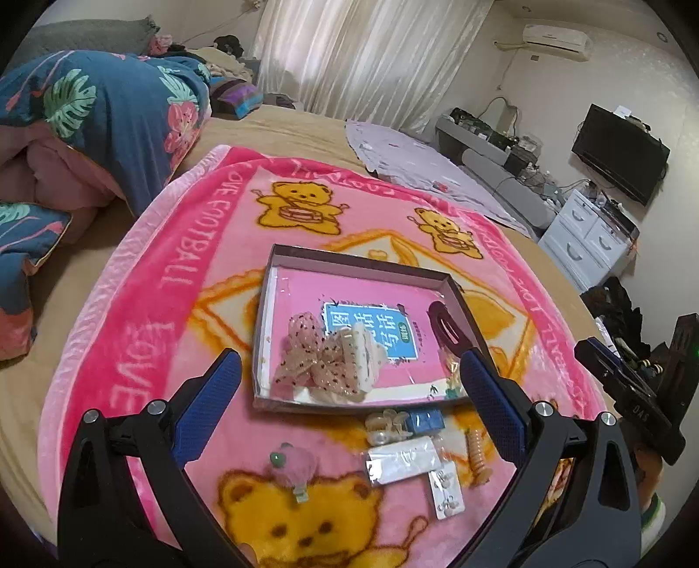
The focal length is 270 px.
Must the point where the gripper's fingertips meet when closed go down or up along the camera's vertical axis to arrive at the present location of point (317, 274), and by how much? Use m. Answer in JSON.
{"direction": "up", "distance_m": 0.041}

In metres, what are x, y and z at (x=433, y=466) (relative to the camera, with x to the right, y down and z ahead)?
(0.084, 0.187, 0.210)

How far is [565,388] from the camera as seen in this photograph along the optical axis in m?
0.375

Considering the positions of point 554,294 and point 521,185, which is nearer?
point 554,294

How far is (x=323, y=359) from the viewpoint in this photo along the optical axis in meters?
0.271

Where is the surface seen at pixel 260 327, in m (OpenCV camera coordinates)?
(-0.095, 0.053, 0.277)

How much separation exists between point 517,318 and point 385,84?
104.49 inches

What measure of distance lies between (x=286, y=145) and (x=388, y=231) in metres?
0.542

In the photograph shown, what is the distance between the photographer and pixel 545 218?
56.88 inches

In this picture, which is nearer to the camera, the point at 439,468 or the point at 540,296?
the point at 439,468

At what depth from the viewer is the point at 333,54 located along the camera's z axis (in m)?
1.881

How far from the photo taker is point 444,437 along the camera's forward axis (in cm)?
26.1

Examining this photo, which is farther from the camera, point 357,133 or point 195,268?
point 357,133

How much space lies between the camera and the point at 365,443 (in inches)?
9.31

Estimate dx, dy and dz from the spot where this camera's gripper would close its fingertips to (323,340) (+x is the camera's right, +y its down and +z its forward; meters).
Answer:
(-0.028, 0.033, 0.160)

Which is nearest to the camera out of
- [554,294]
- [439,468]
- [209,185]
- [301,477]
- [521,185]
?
[301,477]

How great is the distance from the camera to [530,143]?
1.779 meters

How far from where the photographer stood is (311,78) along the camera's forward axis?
2044 millimetres

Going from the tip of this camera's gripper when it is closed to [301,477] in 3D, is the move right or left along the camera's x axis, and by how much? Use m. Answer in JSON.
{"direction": "left", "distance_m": 0.037}

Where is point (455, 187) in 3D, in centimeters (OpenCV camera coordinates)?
(44.1, -37.7, 100.7)

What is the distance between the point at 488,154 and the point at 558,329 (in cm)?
210.2

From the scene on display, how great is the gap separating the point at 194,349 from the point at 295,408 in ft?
0.436

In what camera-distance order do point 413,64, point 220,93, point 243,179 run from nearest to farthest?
point 243,179, point 220,93, point 413,64

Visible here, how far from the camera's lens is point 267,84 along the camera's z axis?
200.2 centimetres

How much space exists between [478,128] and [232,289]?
3.101 meters

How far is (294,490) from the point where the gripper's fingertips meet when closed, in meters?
0.141

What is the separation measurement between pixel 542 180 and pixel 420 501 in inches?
91.21
